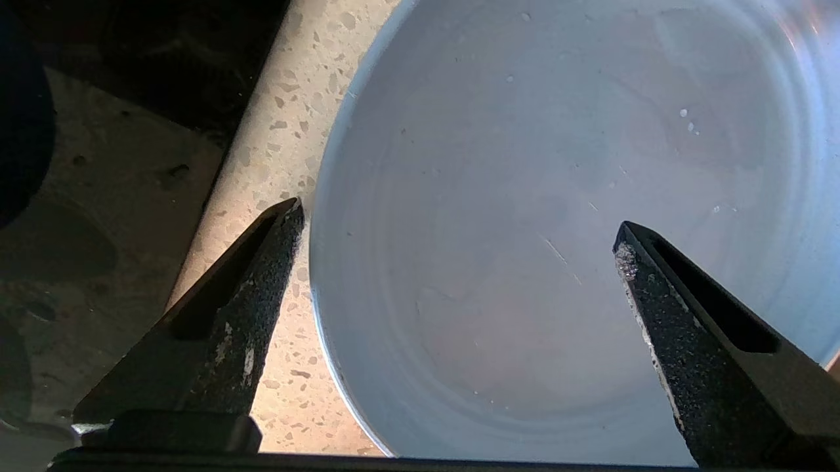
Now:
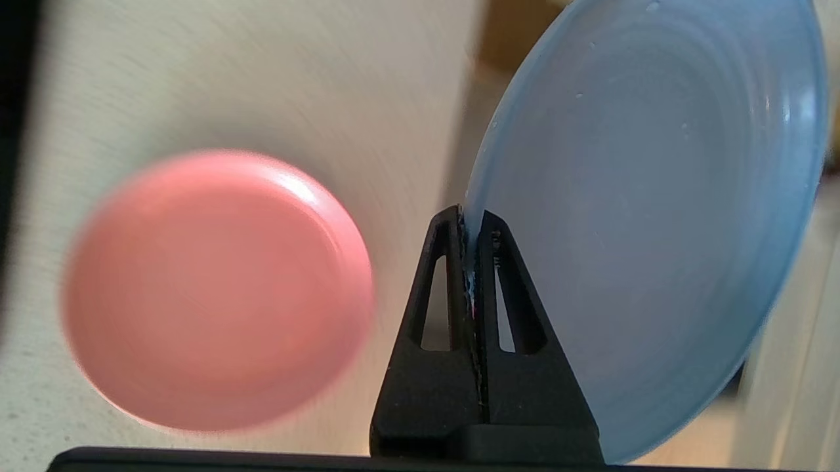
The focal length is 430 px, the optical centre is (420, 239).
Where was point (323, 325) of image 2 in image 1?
out of view
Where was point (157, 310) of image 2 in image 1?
out of view
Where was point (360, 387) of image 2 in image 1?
out of view
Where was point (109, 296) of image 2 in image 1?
out of view
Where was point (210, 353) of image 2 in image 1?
out of view
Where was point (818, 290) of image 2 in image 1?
out of view
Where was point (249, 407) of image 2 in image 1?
out of view
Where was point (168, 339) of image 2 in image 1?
out of view
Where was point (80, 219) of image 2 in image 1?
out of view
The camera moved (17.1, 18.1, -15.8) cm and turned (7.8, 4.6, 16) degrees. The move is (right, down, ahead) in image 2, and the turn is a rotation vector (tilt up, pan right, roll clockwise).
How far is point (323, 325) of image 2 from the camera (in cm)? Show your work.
Same point in image 1: out of view, so can't triangulate
Depth ≈ 34.4 cm
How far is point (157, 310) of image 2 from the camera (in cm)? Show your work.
Same point in image 1: out of view, so can't triangulate
Depth ≈ 30.4 cm
